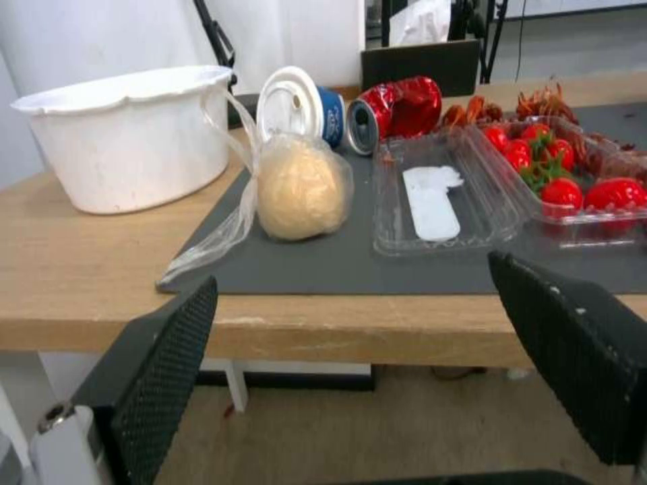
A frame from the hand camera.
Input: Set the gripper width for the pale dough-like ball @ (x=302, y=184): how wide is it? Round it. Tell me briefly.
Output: The pale dough-like ball @ (x=302, y=184) measures 7 centimeters across.
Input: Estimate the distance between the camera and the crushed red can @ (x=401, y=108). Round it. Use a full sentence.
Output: From the lens, the crushed red can @ (x=401, y=108) is about 42 centimeters away.
